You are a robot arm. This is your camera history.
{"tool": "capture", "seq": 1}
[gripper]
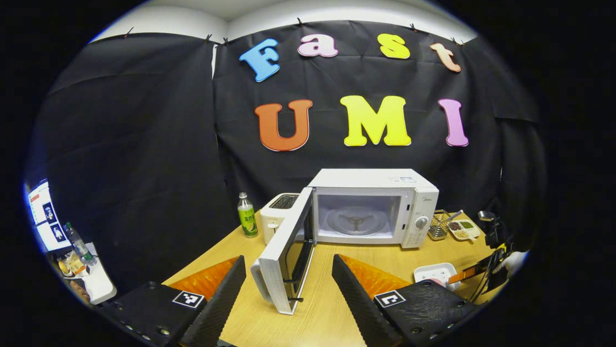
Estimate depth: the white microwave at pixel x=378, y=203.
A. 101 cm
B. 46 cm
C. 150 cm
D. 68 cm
D
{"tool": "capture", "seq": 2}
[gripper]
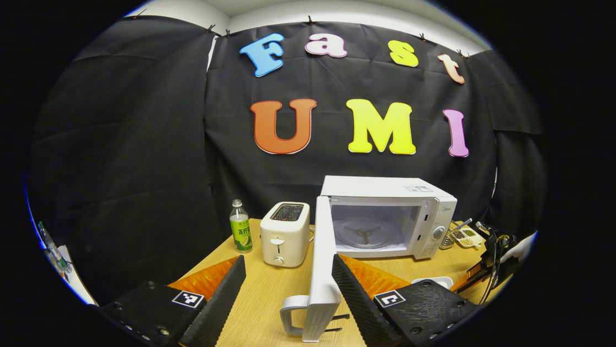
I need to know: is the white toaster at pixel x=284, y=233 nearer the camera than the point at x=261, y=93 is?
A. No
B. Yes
B
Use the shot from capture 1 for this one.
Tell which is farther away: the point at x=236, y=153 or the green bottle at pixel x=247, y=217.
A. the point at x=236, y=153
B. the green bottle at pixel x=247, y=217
A
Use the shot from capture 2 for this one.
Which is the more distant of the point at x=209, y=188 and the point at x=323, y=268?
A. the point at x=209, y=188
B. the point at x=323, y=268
A
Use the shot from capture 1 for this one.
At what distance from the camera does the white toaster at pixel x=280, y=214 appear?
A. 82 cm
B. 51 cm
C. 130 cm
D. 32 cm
B
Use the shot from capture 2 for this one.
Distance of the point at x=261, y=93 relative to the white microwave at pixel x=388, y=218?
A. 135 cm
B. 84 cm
B
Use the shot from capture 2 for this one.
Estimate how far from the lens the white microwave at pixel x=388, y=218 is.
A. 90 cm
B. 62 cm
B
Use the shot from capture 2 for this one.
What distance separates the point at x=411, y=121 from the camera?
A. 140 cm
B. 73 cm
B
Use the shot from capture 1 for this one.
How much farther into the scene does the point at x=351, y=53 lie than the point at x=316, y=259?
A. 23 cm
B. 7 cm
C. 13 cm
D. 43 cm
A
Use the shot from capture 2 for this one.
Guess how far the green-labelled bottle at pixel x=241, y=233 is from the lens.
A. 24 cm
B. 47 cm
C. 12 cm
B
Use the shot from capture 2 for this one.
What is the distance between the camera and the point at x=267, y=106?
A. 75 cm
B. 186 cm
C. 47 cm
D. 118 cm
A
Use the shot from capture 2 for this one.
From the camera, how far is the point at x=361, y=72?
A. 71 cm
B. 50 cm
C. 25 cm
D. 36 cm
A
